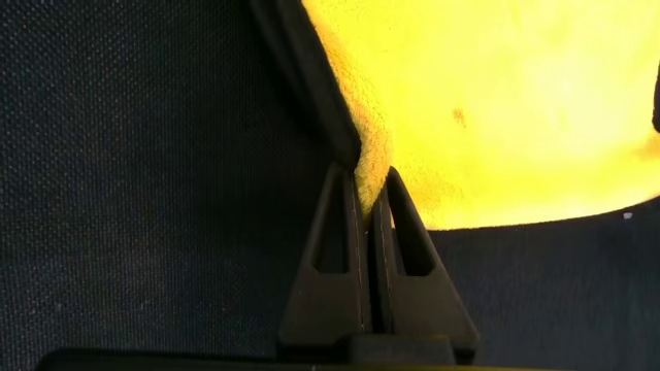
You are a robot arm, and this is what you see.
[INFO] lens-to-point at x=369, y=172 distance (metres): 0.117
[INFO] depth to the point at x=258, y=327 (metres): 0.148
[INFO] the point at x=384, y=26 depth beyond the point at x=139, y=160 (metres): 0.024
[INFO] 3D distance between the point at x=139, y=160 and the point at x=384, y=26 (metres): 0.117
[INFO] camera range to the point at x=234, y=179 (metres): 0.138
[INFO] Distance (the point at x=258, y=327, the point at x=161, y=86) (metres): 0.108
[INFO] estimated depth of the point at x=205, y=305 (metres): 0.139
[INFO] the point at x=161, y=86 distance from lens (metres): 0.125
